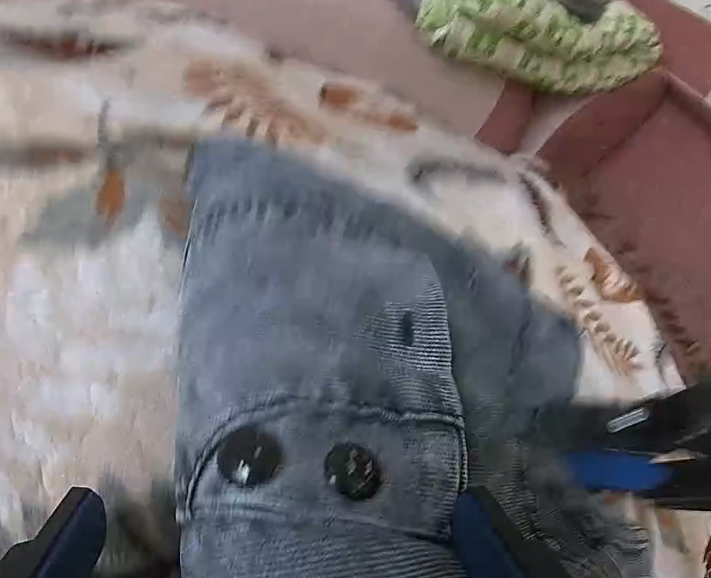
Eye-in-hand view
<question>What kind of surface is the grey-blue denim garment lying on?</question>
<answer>A cream patterned fabric</answer>
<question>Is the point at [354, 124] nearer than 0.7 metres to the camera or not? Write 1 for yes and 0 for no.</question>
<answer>1</answer>
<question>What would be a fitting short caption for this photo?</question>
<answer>Robot gripper over folded denim</answer>
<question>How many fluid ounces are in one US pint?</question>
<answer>16 fluid ounces</answer>
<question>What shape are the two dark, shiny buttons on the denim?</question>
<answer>The two dark buttons are round.</answer>
